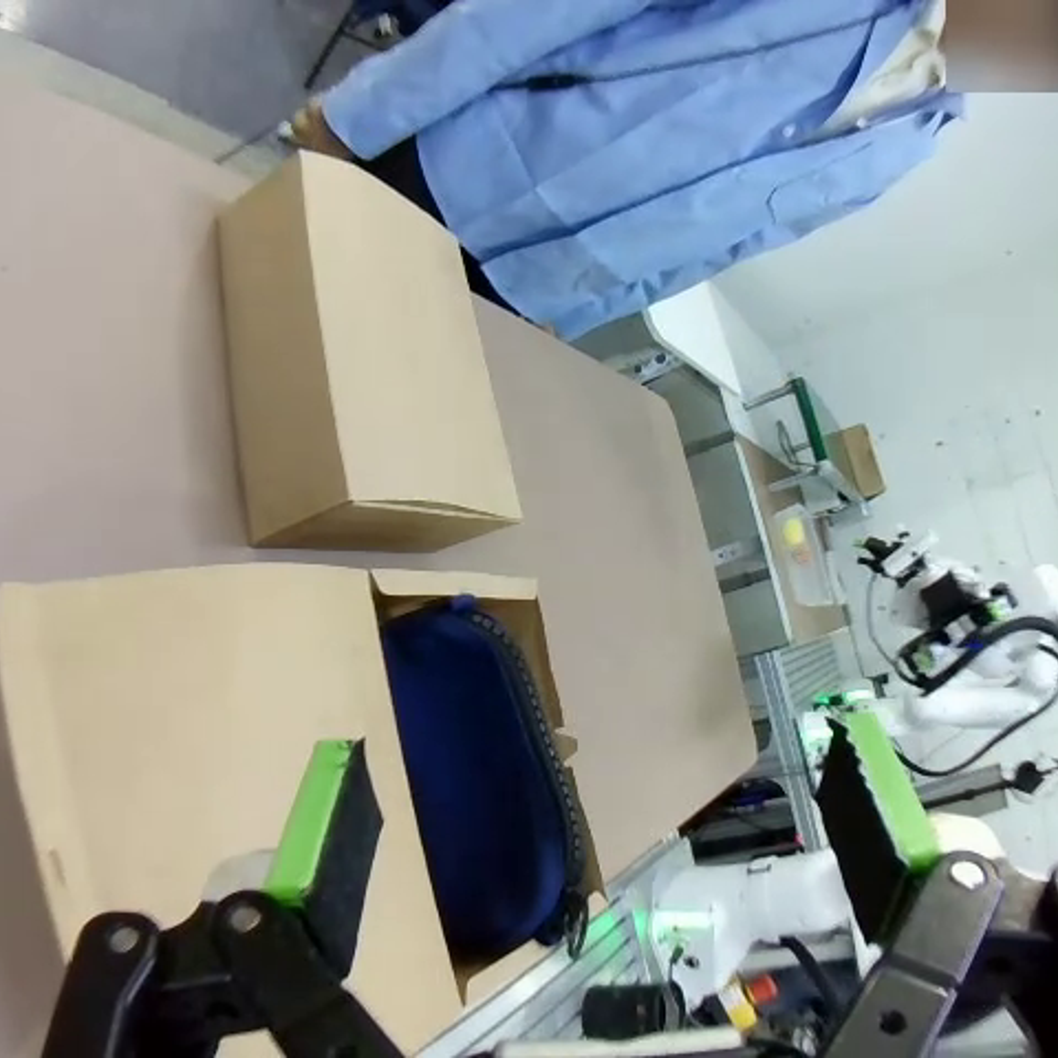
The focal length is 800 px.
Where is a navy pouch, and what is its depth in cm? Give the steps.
Position in the image: (488, 781)
Edges: (450, 600), (525, 941)
Span in the image = √((525 − 450)² + (941 − 600)²) = 349 px
True span ≈ 20.8 cm
Distance = focal length × true span ÷ span in the image = 800 × 20.8 ÷ 349 = 47.7 cm
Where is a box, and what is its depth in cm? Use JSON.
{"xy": [371, 446], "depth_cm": 44.0}
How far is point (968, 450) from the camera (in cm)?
301.9
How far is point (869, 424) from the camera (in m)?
3.246
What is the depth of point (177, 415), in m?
0.428
